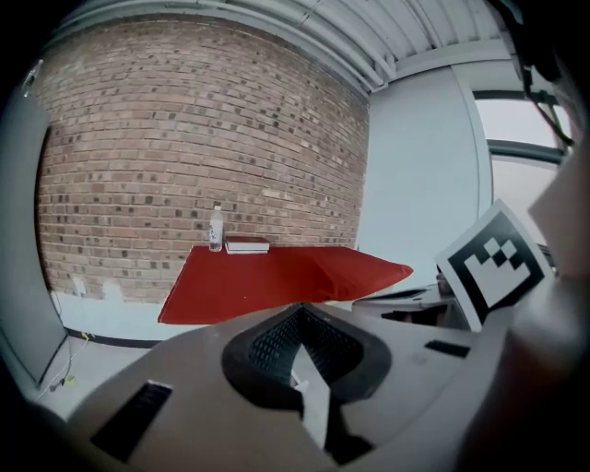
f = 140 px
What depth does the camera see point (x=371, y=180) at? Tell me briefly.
Point (x=371, y=180) has a depth from the camera of 128.3 cm.

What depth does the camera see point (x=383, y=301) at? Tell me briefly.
Point (x=383, y=301) has a depth from the camera of 12.5 cm.

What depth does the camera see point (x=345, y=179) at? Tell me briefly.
Point (x=345, y=179) has a depth from the camera of 118.8 cm.

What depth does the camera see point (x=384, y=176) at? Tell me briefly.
Point (x=384, y=176) has a depth from the camera of 116.2 cm.

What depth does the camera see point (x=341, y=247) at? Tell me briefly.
Point (x=341, y=247) has a depth from the camera of 122.5 cm.

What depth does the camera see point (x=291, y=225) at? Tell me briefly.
Point (x=291, y=225) has a depth from the camera of 99.5 cm.

